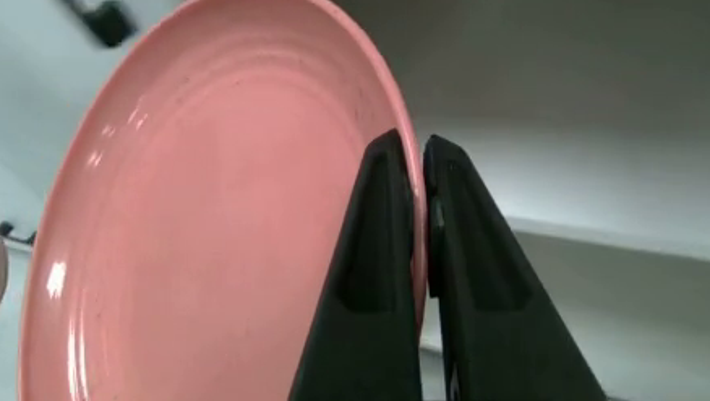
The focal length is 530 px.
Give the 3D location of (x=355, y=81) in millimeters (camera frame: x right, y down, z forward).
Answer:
(0, -31, 136)

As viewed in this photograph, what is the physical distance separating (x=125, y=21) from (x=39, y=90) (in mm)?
155

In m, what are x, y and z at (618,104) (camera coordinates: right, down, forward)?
(0.193, -0.070, 0.374)

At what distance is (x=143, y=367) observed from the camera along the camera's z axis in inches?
6.96

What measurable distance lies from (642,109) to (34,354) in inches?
15.08

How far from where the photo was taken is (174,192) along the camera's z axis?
180mm

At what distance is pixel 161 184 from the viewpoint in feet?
0.603

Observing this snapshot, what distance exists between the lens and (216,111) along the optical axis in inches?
6.80

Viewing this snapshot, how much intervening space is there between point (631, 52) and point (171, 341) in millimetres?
395

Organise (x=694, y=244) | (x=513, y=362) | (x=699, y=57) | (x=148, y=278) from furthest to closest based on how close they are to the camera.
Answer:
(x=699, y=57) > (x=694, y=244) > (x=148, y=278) > (x=513, y=362)

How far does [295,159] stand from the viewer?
0.503ft

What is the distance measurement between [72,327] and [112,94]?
0.082m

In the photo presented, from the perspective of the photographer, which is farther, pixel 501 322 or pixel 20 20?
pixel 20 20

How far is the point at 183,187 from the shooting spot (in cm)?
17.8

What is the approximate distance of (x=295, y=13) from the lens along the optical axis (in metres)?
0.146

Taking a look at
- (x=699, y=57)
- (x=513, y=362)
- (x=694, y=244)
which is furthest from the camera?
(x=699, y=57)

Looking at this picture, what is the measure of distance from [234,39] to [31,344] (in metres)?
0.125

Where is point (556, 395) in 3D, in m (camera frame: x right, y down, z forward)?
(0.025, 0.025, 0.067)

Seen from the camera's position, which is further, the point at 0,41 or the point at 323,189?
the point at 0,41

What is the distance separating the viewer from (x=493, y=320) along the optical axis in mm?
77

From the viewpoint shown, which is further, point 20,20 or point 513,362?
point 20,20

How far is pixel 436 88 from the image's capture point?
1.430 ft

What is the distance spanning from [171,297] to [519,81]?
333mm
